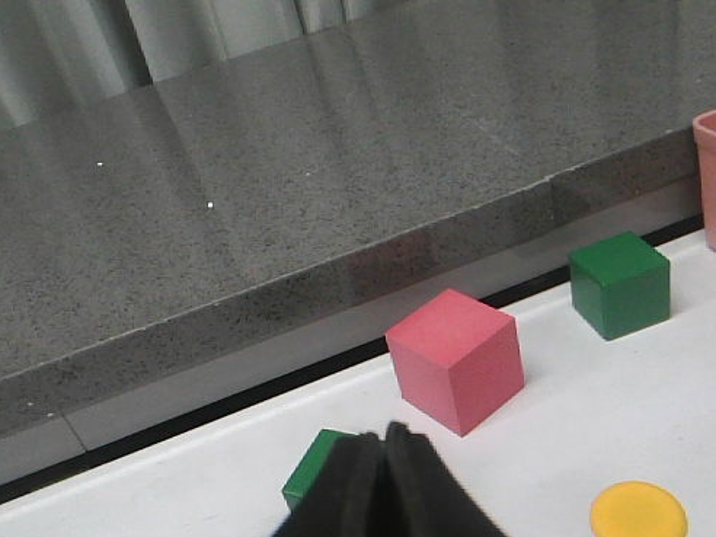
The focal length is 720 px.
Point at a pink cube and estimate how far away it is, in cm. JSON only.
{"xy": [454, 349], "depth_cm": 43.5}
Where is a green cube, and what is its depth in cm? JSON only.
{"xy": [619, 277], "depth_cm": 47.2}
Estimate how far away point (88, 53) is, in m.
0.969
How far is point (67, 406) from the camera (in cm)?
48.0
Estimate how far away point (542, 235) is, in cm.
52.7
